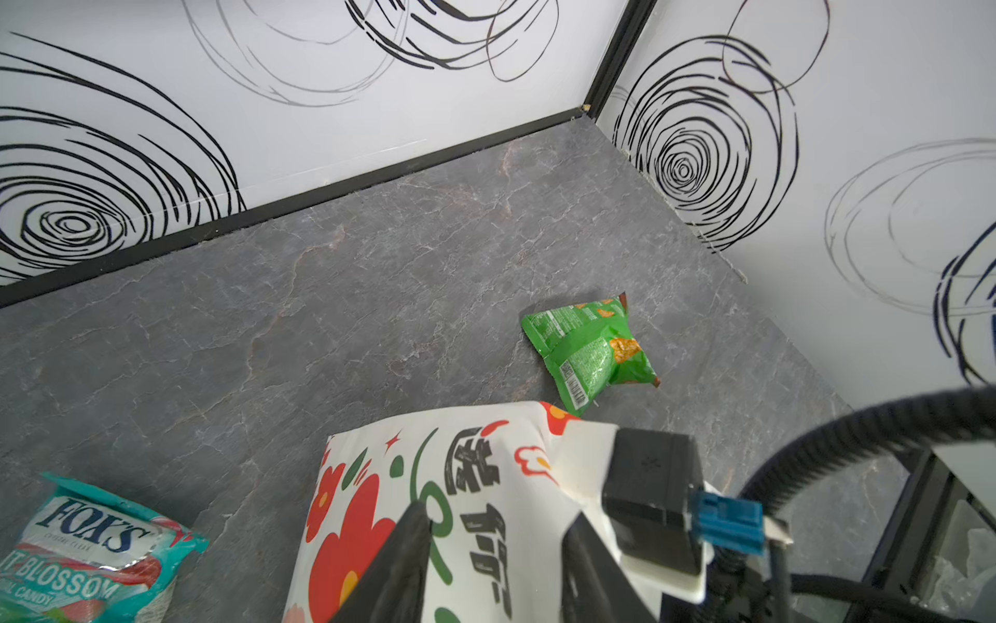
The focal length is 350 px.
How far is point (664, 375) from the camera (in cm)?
45.4
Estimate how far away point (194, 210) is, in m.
0.405
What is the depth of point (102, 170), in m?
0.332
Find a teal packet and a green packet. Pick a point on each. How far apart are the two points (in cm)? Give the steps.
Teal packet: at (91, 565), depth ≈ 22.3 cm
Green packet: at (582, 340), depth ≈ 38.0 cm
Difference in the image plane ≈ 37.6 cm
Depth difference = 38.0 - 22.3 = 15.7 cm
Straight-line distance = √(difference in the image plane² + depth difference²) = √(37.6² + 15.7²) = 40.7 cm
